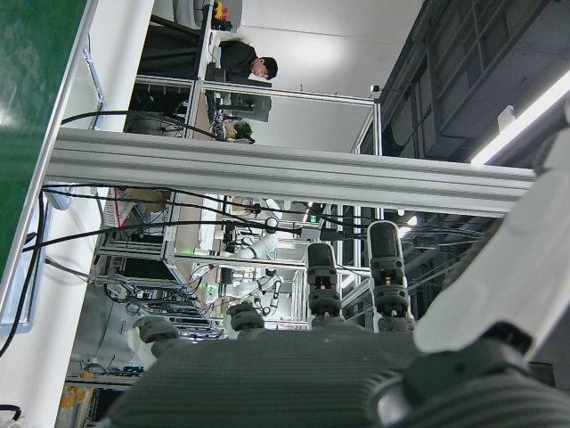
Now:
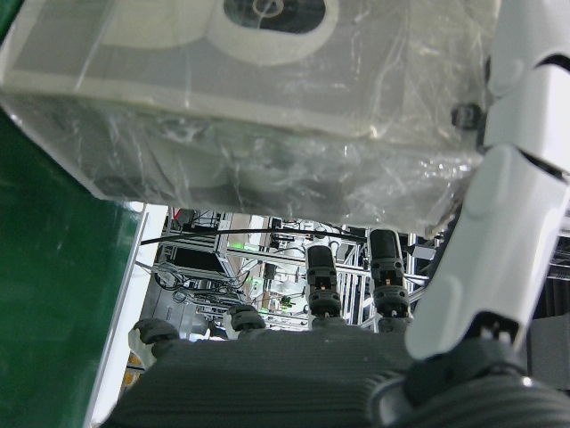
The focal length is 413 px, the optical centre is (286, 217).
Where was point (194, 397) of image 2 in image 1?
on the gripper
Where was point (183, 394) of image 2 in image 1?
on the gripper
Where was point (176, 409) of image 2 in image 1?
on the gripper
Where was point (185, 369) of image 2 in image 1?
on the gripper
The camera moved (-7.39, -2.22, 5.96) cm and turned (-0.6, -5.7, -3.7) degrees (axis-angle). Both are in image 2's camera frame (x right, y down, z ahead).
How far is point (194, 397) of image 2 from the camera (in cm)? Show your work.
Same point in image 1: it moves with the camera, so can't triangulate
Estimated depth ≈ 10.6 cm
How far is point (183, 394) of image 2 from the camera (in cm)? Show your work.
Same point in image 1: it moves with the camera, so can't triangulate
Estimated depth ≈ 10.7 cm
